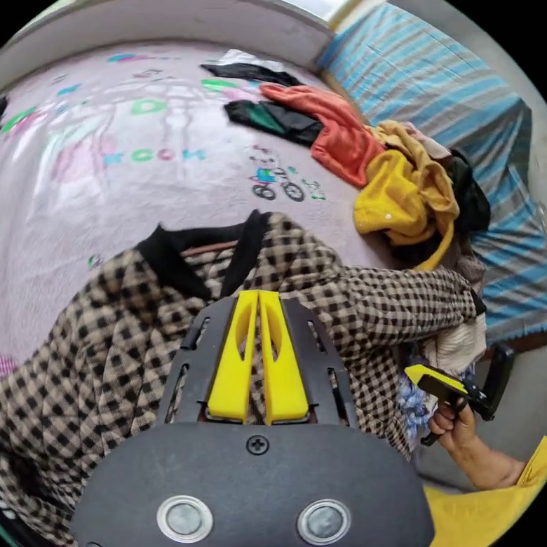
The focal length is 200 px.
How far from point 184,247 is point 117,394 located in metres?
0.187

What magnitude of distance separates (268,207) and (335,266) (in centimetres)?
15.2

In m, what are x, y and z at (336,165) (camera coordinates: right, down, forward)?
(0.169, -0.286, 0.470)

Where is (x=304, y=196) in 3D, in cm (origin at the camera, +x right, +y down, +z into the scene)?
(6.3, -15.7, 38.6)

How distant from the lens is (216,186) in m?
0.300

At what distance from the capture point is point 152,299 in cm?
17.3

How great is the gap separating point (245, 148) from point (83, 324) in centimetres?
40.7

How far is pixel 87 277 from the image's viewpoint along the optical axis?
0.172m

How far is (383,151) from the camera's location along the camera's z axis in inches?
19.80

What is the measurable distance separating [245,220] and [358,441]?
29.8 centimetres

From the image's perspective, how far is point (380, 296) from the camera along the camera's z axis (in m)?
0.274

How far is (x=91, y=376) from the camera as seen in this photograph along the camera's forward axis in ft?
0.387

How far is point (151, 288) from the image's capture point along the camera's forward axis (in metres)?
0.172

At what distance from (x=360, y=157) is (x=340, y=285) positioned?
0.446m

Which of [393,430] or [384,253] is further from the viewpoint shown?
[384,253]

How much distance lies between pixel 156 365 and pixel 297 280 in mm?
190

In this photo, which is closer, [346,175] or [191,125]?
[191,125]

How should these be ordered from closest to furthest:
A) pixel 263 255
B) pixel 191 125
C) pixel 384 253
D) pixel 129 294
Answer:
pixel 129 294
pixel 263 255
pixel 191 125
pixel 384 253

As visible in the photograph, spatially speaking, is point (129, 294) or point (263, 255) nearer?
point (129, 294)

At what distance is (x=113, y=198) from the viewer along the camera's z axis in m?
0.216

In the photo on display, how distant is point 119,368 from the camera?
0.136 metres

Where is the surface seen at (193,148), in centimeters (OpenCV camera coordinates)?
(-14.1, -23.6, 30.7)

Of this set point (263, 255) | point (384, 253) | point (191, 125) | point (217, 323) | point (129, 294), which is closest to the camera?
point (217, 323)
